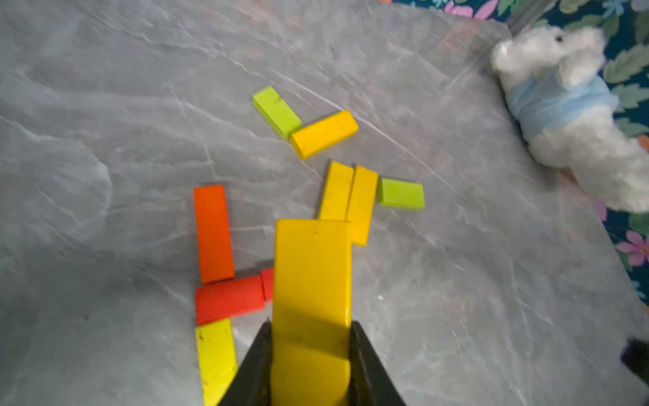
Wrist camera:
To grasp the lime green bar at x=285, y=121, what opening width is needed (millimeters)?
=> 33 millimeters
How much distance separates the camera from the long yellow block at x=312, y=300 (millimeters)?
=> 81 millimeters
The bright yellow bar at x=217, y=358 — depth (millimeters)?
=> 194 millimeters
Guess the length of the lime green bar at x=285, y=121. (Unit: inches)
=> 2.6 inches
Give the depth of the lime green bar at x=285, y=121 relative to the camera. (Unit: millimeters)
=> 282 millimeters
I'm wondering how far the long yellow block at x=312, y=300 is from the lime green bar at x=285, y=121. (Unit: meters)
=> 0.241 meters
